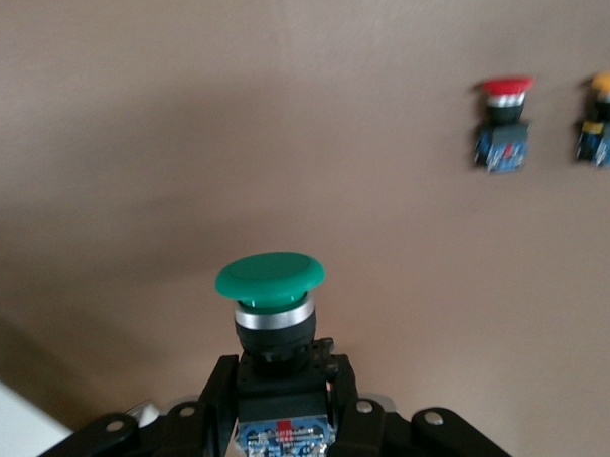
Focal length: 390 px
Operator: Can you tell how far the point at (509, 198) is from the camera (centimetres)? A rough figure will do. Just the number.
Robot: 38
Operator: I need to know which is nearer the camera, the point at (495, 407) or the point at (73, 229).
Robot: point at (73, 229)
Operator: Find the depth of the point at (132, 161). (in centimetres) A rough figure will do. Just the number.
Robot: 35
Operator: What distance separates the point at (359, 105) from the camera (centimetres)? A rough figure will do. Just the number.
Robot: 34
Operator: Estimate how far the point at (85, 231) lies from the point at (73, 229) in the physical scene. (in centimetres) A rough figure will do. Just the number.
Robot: 1
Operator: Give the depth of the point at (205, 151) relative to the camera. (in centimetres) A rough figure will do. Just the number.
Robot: 35
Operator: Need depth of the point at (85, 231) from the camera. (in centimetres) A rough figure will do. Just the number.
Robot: 37
